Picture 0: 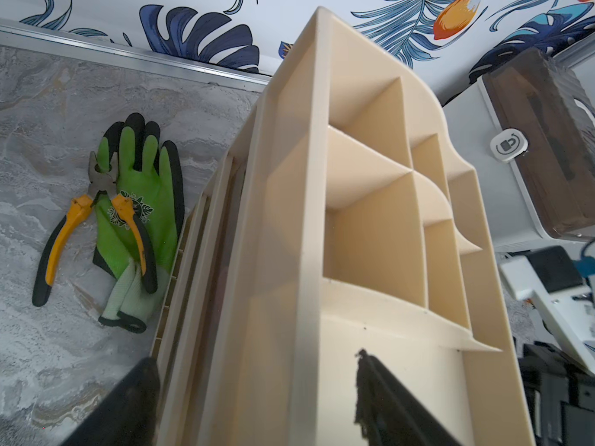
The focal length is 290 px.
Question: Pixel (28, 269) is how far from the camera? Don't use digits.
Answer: two hundred fifty-one millimetres

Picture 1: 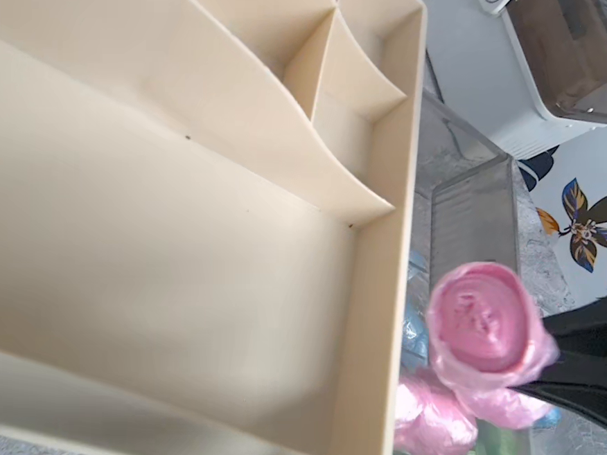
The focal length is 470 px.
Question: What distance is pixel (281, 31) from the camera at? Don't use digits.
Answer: one hundred seventy-nine millimetres

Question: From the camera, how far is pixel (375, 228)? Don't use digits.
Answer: one hundred seventy-six millimetres

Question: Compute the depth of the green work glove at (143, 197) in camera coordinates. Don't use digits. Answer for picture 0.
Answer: three hundred seventeen millimetres

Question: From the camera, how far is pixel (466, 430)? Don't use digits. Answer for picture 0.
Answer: one hundred eighty-one millimetres

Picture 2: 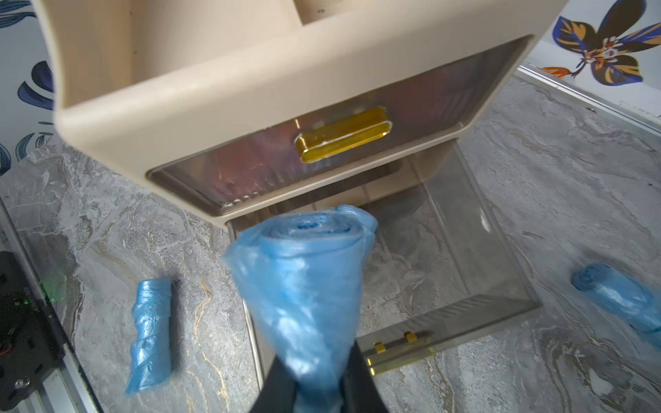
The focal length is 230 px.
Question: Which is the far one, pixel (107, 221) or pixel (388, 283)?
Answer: pixel (107, 221)

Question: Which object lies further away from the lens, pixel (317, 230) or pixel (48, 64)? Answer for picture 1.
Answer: pixel (317, 230)

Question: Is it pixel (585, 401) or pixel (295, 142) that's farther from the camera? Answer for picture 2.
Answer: pixel (585, 401)

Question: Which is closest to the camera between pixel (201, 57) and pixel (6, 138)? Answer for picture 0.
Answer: pixel (6, 138)

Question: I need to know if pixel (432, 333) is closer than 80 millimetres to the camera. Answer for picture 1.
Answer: nope

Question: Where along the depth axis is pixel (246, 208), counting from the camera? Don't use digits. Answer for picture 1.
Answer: one hundred sixty-one millimetres

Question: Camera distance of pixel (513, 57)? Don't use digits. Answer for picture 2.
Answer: one hundred nineteen millimetres

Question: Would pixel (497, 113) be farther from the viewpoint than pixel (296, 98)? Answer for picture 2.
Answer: yep

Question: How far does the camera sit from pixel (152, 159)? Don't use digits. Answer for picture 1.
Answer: one hundred forty-seven millimetres

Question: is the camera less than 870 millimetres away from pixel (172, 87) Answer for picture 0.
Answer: yep

